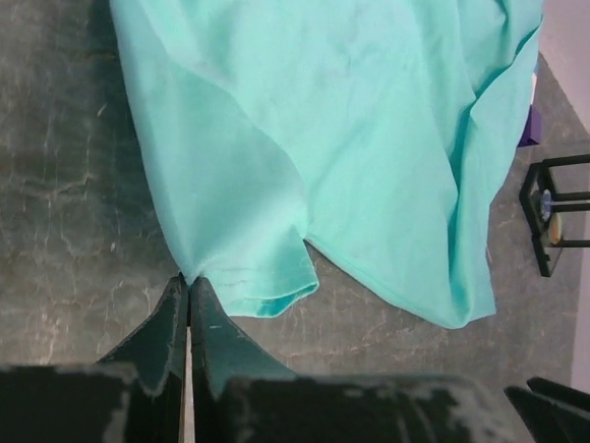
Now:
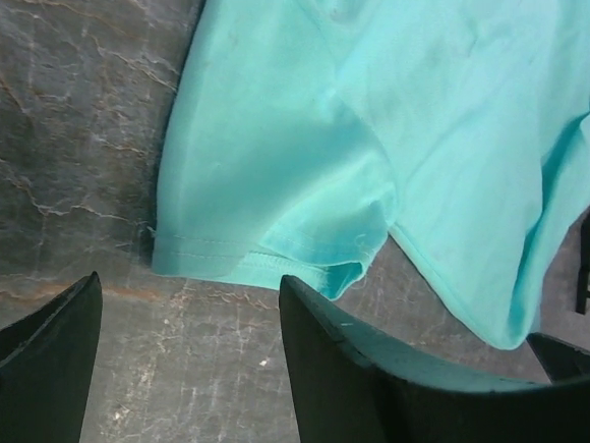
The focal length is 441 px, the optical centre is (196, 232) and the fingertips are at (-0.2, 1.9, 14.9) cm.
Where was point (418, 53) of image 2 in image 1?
[308, 81]
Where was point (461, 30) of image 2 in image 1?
[335, 55]
